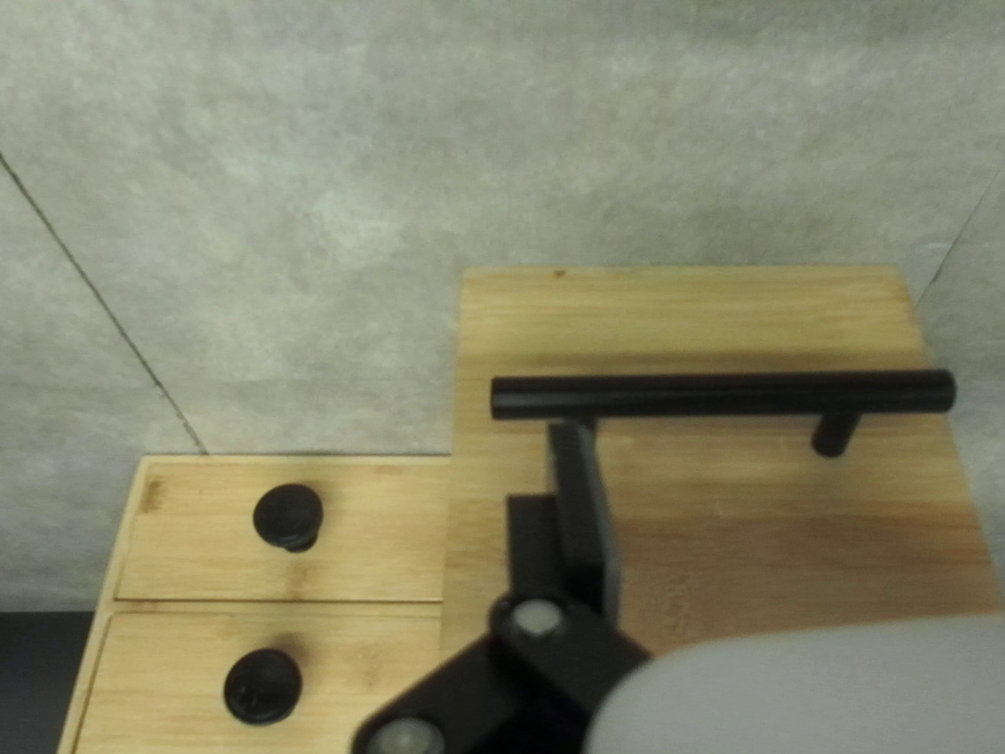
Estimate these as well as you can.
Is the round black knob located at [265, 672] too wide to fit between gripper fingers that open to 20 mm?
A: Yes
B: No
A
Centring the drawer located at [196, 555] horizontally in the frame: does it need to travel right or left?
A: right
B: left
A
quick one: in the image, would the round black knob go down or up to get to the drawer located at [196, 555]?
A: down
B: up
B
